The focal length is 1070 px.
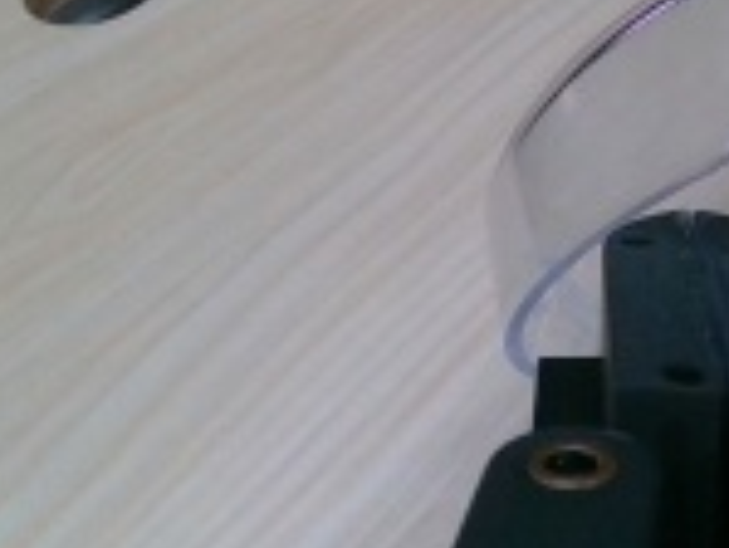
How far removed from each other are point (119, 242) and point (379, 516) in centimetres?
12.5

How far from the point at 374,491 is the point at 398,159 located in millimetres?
118

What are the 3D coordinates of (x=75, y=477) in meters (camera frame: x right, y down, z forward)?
(-0.070, 0.051, 0.290)

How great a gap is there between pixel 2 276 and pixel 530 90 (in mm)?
170

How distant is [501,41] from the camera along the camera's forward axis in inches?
14.73

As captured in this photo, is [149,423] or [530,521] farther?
[149,423]

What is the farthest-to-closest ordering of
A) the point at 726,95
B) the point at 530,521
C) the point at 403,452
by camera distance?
1. the point at 403,452
2. the point at 726,95
3. the point at 530,521

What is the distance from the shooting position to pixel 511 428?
0.274m

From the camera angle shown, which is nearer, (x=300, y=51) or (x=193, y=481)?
(x=193, y=481)

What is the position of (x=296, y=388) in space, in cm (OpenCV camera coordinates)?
(-1.7, 3.1, 29.5)

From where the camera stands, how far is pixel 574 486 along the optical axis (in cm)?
7.2

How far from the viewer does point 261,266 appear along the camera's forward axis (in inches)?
12.80

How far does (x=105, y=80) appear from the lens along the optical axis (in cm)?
39.1

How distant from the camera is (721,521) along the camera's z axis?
0.081m

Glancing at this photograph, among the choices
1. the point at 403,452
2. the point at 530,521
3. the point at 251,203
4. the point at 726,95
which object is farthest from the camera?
the point at 251,203

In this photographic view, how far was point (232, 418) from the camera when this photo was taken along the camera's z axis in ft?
0.959

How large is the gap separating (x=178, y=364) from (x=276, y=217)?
0.056 meters

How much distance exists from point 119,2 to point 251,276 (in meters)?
0.162

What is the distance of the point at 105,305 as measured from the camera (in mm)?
325

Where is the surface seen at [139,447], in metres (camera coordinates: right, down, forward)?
(-0.055, 0.045, 0.292)

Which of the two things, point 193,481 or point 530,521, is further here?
point 193,481

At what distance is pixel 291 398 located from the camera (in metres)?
0.293

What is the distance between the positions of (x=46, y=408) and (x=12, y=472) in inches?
0.75
